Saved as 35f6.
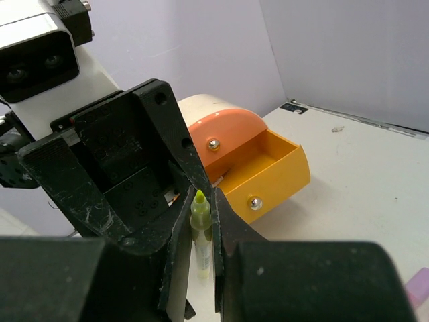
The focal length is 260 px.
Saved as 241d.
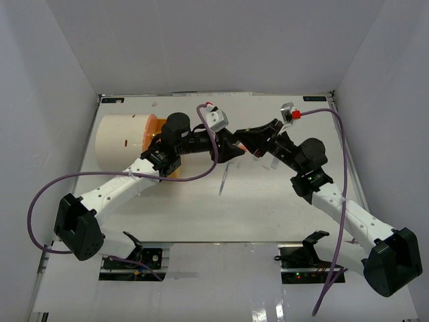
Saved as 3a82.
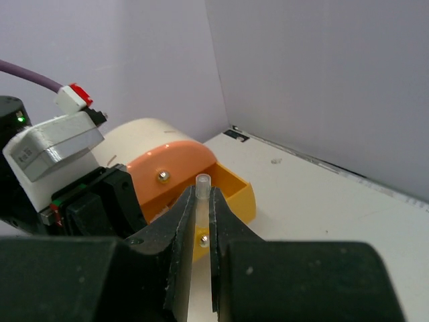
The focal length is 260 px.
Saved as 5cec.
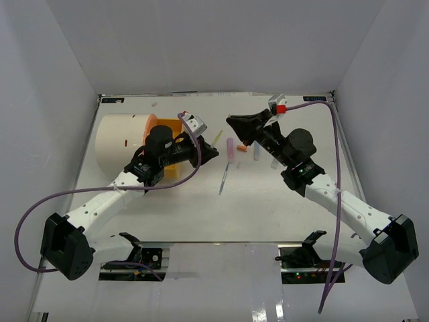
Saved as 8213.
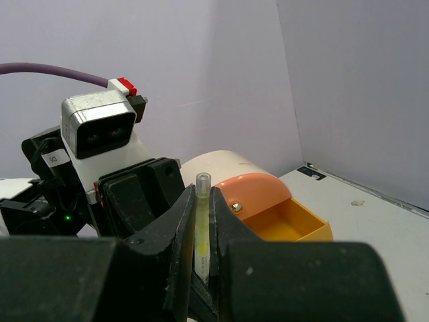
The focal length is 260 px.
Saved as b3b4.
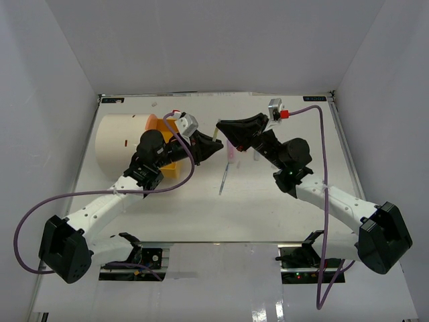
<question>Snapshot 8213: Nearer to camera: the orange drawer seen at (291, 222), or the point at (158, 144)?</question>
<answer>The orange drawer seen at (291, 222)</answer>
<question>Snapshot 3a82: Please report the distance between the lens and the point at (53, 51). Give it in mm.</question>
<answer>Approximately 598 millimetres</answer>
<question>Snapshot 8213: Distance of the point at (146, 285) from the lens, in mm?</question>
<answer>Approximately 54 millimetres</answer>
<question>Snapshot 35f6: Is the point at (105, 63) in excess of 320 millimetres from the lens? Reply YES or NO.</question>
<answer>YES</answer>
